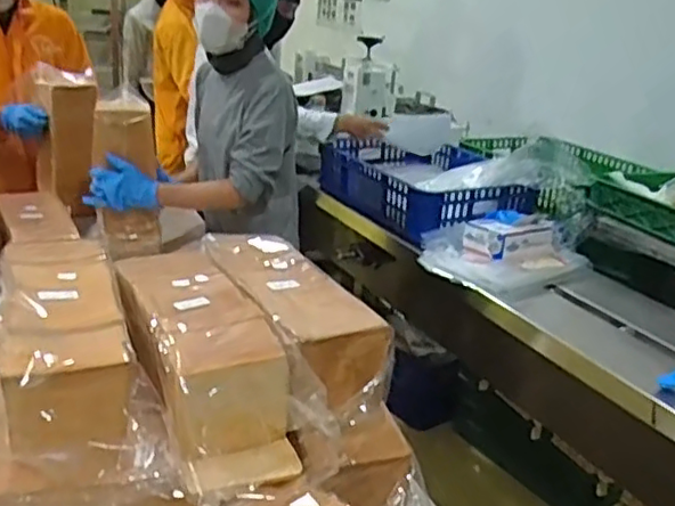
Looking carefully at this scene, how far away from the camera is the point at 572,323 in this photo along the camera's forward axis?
56.51 inches

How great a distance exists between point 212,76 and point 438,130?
32.41 inches

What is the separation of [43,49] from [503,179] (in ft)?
4.406

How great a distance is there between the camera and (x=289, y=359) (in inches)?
30.73

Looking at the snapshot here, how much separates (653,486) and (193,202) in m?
1.150

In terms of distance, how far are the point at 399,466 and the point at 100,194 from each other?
1.024 m

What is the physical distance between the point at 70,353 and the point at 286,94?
94.2 cm

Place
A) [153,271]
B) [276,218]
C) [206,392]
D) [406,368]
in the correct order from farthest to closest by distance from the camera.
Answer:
[406,368], [276,218], [153,271], [206,392]

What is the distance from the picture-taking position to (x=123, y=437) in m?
0.743

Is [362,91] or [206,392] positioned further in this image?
[362,91]

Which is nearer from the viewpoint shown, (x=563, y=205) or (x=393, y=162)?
(x=563, y=205)

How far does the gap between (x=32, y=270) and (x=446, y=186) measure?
1.256m

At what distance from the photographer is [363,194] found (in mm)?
2053

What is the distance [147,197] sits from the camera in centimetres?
152.2

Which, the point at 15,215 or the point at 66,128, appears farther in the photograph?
the point at 66,128

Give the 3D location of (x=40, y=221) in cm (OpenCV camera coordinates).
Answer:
(-64.3, -6.8, 150.4)

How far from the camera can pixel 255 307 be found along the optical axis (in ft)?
2.822

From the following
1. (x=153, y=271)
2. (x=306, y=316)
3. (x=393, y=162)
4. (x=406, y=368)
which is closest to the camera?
(x=306, y=316)

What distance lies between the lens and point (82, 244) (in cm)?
102.1

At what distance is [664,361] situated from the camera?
1.300 m

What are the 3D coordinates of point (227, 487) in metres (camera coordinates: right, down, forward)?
(-0.110, 0.234, 0.695)

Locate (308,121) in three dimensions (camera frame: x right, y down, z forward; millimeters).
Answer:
(-86, -391, 2063)

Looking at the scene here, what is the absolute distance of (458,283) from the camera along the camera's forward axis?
1571 mm
